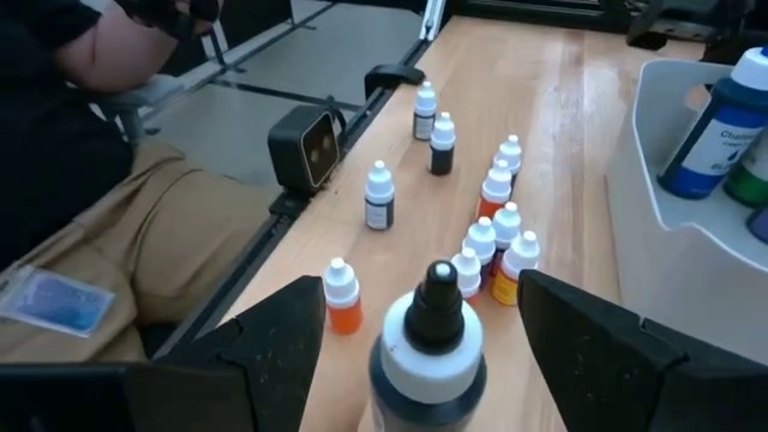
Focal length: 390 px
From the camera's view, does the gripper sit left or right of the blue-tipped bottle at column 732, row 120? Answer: left
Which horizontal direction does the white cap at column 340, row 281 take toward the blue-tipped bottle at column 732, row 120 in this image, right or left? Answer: right
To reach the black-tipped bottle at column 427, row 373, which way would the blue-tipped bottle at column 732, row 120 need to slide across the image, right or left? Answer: left
